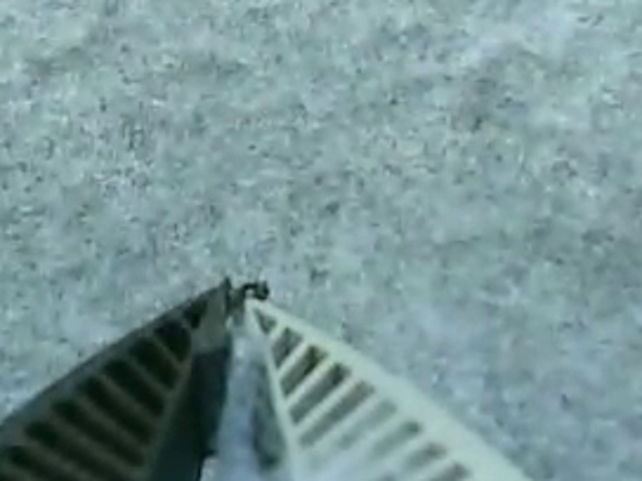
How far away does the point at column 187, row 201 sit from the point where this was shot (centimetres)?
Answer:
Roughly 15.5 cm
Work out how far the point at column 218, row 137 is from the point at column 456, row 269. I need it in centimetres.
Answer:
Roughly 3.9 cm
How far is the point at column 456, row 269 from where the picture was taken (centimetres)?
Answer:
Roughly 15.0 cm
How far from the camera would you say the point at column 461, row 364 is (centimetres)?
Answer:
Roughly 14.8 cm
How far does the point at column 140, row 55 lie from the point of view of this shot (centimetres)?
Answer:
Roughly 15.9 cm
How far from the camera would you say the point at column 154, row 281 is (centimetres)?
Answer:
Roughly 15.3 cm
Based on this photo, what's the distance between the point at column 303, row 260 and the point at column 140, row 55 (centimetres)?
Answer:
Roughly 4.0 cm
